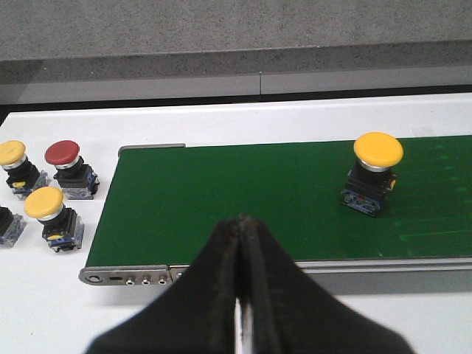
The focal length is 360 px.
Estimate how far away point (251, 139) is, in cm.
52.6
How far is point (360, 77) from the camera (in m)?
0.56
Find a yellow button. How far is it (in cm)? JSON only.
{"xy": [376, 147], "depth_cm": 31.7}
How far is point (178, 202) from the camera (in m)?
0.37
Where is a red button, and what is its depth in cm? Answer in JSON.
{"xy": [61, 153], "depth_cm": 41.7}
